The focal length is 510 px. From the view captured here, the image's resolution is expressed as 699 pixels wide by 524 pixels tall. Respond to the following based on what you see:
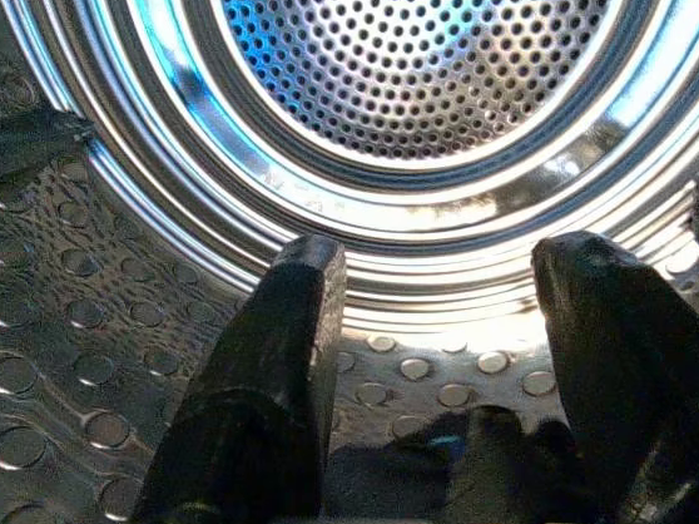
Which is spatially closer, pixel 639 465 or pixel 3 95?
pixel 639 465

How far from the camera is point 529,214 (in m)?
0.436

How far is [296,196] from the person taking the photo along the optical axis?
1.550 ft

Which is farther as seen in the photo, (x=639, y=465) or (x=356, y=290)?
(x=356, y=290)

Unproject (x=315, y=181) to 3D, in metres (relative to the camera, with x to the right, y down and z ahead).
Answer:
(-0.032, -0.076, 0.479)

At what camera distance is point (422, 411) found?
14.88 inches

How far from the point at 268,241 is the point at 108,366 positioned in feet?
0.566

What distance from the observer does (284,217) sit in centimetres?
46.9

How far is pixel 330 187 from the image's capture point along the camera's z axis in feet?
1.567

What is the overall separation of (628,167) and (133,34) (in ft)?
1.377

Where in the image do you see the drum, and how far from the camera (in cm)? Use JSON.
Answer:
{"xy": [415, 110], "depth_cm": 46.2}

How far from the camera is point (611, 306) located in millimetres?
68

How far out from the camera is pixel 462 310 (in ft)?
1.414

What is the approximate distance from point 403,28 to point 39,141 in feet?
0.984

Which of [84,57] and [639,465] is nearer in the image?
[639,465]

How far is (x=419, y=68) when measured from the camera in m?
0.449

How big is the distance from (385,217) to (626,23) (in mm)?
248

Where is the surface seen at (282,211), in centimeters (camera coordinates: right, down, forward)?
(-6.1, -4.7, 46.9)
